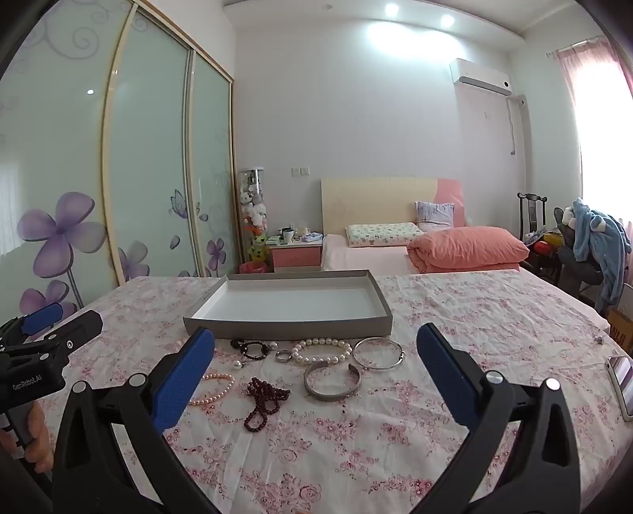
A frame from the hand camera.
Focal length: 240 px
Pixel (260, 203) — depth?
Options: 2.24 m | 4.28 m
2.24 m
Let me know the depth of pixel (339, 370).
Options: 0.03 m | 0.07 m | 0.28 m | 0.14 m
0.28 m
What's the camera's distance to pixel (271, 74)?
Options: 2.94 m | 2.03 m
2.03 m
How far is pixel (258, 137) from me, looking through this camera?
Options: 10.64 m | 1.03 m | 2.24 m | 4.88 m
2.24 m
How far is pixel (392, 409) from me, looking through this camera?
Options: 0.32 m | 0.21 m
0.21 m
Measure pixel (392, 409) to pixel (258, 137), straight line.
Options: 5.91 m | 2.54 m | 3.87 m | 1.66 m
2.54 m
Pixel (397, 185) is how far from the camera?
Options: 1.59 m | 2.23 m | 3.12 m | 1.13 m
2.23 m
